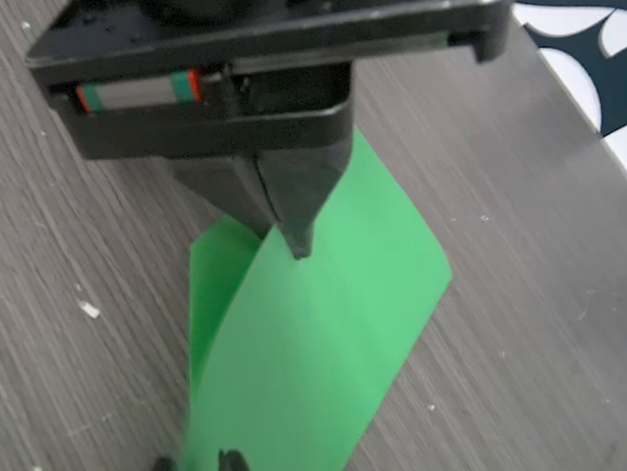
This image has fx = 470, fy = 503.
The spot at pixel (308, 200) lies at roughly 134 mm from the camera.
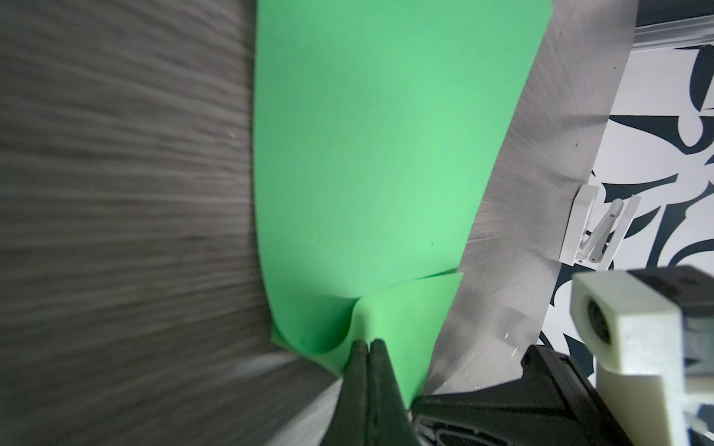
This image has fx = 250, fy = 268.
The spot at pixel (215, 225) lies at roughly 52 mm from the camera.
